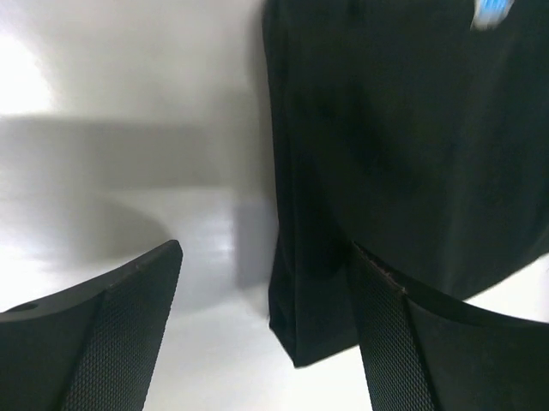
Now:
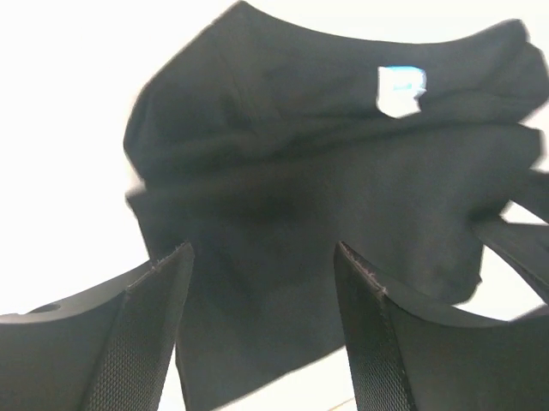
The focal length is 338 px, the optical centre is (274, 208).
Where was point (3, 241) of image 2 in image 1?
out of view
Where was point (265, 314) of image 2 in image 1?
out of view
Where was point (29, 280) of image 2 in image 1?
out of view
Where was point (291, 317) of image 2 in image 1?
out of view
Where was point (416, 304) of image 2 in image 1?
on the gripper
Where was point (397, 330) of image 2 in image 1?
on the gripper
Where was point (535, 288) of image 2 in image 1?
out of view
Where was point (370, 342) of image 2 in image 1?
on the gripper
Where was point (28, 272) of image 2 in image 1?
out of view
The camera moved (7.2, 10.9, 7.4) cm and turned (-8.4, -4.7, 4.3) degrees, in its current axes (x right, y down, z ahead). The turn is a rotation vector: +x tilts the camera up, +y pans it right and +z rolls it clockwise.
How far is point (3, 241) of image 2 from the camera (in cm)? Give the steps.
In image 1: out of view, so can't triangulate
Depth ≈ 14.5 cm
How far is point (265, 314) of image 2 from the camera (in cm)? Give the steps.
In image 1: out of view, so can't triangulate
Depth ≈ 21.0 cm
